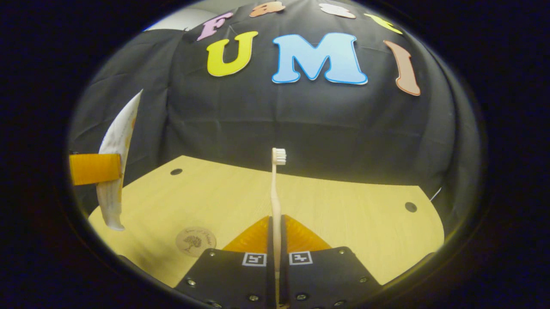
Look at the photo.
If I'm looking through this camera, how far away is the coaster at column 196, row 241, in millimetres? Number only.
Answer:
187
How far is the spot at pixel column 245, row 121 away from the toothbrush at column 276, row 207, in millimetres? Number only.
Answer:
517
Checking: how far is the spot at pixel column 303, row 174 from the coaster at column 196, row 241, in millimetres? Number only.
Answer:
480
Depth ordering question: the toothbrush at column 276, row 207 in front of the spot at pixel column 245, row 121 relative to the camera? (Y/N)
Answer:
Y
depth from camera for the spot at pixel column 238, row 97
Give it in millimetres. Number only.
Answer:
553
How far does the spot at pixel column 275, row 66 lie from the point of view of this shot, in millimetres? Number only.
Answer:
449
distance from camera to the spot at pixel column 219, row 207, in millimetres? Number only.
Answer:
297
